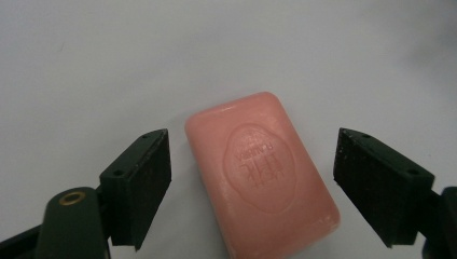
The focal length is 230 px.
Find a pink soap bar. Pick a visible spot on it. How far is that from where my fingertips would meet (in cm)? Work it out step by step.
Where the fingertips would meet: pixel (248, 145), depth ~ 11.4 cm
Pink soap bar: pixel (276, 210), depth ~ 10.0 cm
Ahead = object depth - fingertip depth = 10.0 - 11.4 = -1.4 cm
Right of the fingertips ~ 1.1 cm
Down from the fingertips ~ 2.7 cm
Total distance = sqrt(ahead**2 + right**2 + down**2) = sqrt((-1.4)**2 + 1.1**2 + 2.7**2) = 3.2 cm
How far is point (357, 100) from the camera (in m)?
0.156
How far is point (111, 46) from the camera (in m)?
0.164
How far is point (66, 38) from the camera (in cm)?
16.5
